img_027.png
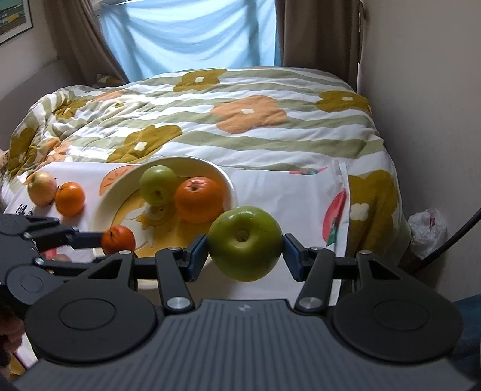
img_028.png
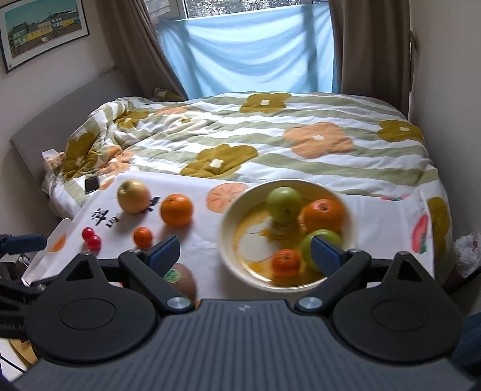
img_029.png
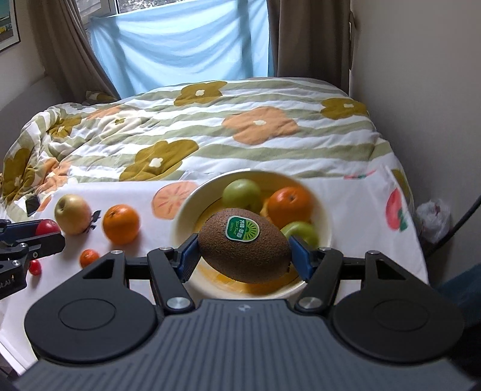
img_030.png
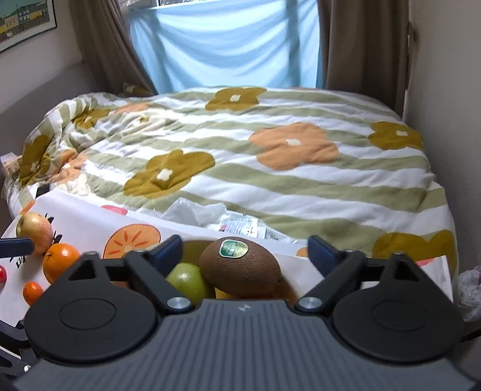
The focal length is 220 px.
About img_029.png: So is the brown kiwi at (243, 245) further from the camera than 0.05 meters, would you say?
yep
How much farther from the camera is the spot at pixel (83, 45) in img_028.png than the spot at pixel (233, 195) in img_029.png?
0.845 meters
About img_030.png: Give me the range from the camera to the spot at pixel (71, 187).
0.697 meters
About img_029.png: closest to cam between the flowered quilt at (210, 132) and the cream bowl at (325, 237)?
the cream bowl
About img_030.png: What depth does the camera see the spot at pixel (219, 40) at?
1.205 meters
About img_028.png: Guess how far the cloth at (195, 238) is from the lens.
0.354 meters
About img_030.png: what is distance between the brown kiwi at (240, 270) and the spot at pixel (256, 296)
0.025 meters
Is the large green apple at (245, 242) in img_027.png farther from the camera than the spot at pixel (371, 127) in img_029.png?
nope
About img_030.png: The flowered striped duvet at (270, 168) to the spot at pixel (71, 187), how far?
0.760 meters
